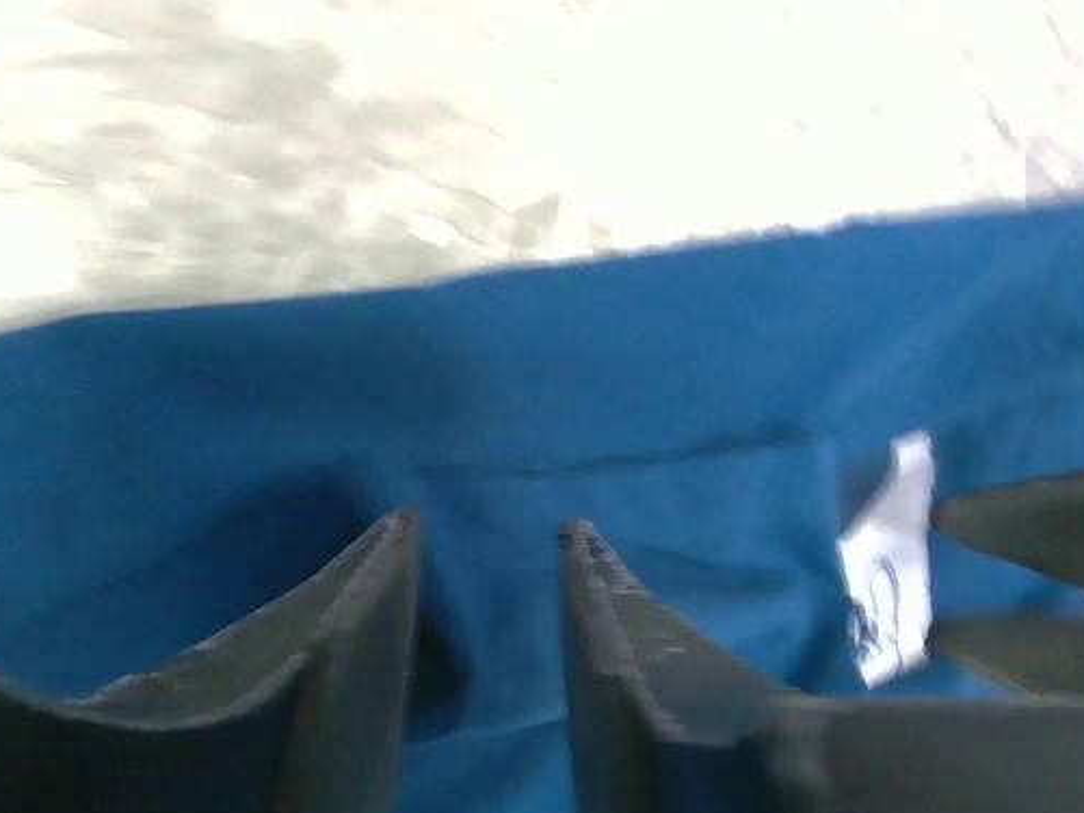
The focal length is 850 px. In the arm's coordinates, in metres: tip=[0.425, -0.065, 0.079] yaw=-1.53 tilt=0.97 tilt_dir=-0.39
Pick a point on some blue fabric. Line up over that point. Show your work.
Blue fabric: pixel (74, 494)
Going straight down, the gripper lands at: (378, 505)
Gap right in the picture ≈ -0.063 m
Gap up in the picture ≈ 0.006 m
Picture right, in the arm's axes = (cos(yaw), sin(yaw)) = (cos(-1.53), sin(-1.53)) = (0.041, -0.999)
Picture up, in the arm's axes = (-sin(yaw), cos(yaw)) = (0.999, 0.041)
Move = gap right × picture right + gap up × picture up = -0.063 × (0.041, -0.999) + 0.006 × (0.999, 0.041) = (0.003, 0.063) m
Target = tip + move = (0.425, -0.065) + (0.003, 0.063) = (0.428, -0.002) m
Distance to move = √(0.003² + 0.063²) = 0.063 m
Lined up to begin with (within 0.02 m)? 0.063 ≥ 0.02, so no
